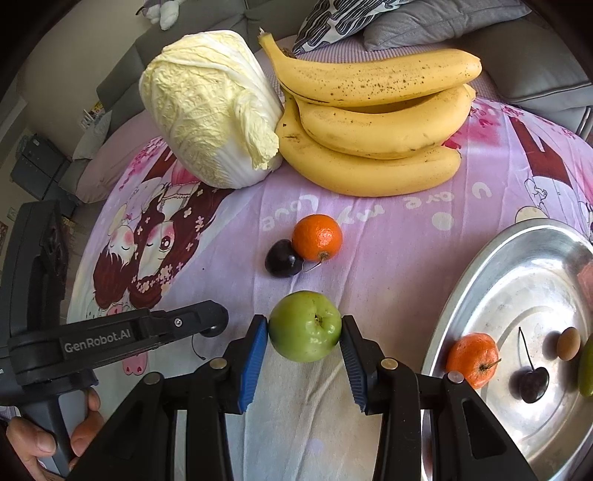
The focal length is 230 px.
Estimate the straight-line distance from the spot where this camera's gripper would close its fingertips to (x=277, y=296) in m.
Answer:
0.055

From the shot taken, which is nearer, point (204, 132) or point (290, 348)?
point (290, 348)

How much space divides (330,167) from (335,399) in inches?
6.98

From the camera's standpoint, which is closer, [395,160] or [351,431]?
[351,431]

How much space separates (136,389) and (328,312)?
0.094 metres

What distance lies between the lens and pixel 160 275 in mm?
238

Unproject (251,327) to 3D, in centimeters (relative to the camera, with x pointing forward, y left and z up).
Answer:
(10.8, 2.4, -3.3)

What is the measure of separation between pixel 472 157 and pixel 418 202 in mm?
93

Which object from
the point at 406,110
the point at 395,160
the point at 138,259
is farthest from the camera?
the point at 138,259

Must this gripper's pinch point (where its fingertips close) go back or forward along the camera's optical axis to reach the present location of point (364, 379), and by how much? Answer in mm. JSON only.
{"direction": "back", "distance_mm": 57}

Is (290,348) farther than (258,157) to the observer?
No

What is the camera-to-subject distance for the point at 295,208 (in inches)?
7.91

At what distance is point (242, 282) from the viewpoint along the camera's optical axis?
19.4 centimetres

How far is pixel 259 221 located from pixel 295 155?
0.071m

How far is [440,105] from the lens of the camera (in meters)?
0.123

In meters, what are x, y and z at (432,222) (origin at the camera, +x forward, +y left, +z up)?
(0.157, -0.104, 0.030)

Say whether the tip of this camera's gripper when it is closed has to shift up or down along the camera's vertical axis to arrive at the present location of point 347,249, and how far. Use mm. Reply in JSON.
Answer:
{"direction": "up", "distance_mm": 46}

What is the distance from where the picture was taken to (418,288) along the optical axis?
14.5 centimetres

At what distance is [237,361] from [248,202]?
0.178 m

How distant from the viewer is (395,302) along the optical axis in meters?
0.148

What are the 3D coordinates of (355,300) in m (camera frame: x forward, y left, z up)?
(0.159, -0.039, -0.029)

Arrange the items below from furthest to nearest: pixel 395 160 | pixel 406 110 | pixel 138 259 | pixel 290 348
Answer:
pixel 138 259 → pixel 395 160 → pixel 406 110 → pixel 290 348

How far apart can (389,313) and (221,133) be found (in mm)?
178

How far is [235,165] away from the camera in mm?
181

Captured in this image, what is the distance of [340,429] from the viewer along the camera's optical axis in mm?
126

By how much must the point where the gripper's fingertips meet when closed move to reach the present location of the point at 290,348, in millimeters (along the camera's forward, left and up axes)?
(-22, 6, -7)

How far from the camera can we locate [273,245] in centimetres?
17.7
